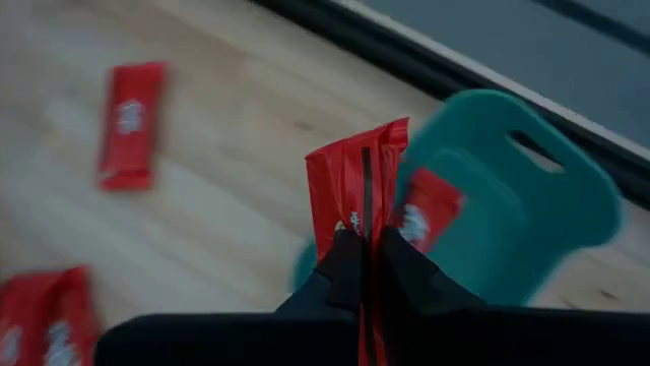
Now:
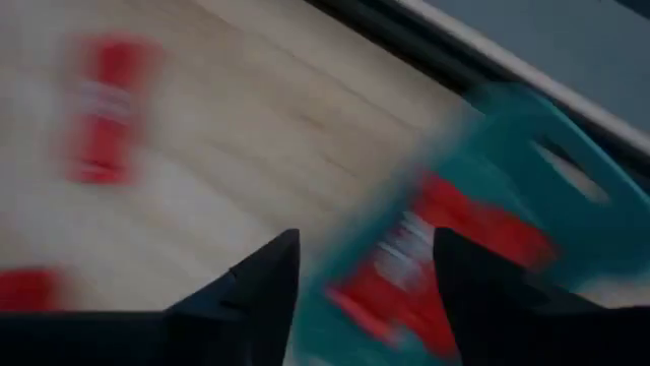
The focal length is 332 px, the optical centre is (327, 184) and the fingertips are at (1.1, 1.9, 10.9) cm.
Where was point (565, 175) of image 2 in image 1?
[532, 158]
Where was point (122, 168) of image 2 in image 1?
[144, 173]
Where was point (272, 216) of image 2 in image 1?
[277, 212]
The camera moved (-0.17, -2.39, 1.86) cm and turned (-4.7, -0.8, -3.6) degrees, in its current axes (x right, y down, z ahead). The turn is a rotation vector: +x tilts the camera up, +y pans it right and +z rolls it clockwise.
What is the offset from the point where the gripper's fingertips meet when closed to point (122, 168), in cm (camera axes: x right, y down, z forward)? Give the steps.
In image 1: (144, 173)
Lens distortion: small
Corrected for the turn = (144, 173) rotated by (4.7, 0.8, 3.6) degrees = (151, 134)
Shift in y = 134 - 168 = -34 px
Pixels from centre = 134 - 184 = -50 px
Depth = (focal length · move down - pixels from centre · move ahead) / shift = (332 · (-2.39) - (-50) · 1.86) / (-34) = (-793.48 - (-93)) / (-34) = -700.48 / (-34) = 20.6 cm
Right of the camera = (x - centre x) · depth / focal length = (122 - 327) · 20.6 / 332 = -12.7 cm
Down from the camera = (y - centre y) · depth / focal length = (168 - 184) · 20.6 / 332 = -1.0 cm
Offset = (right, down, depth) - fingertips = (-12.7, -1.0, 20.6) - (1.1, 1.9, 10.9) = (-13.8, -2.9, 9.7) cm
Between the fingers? no
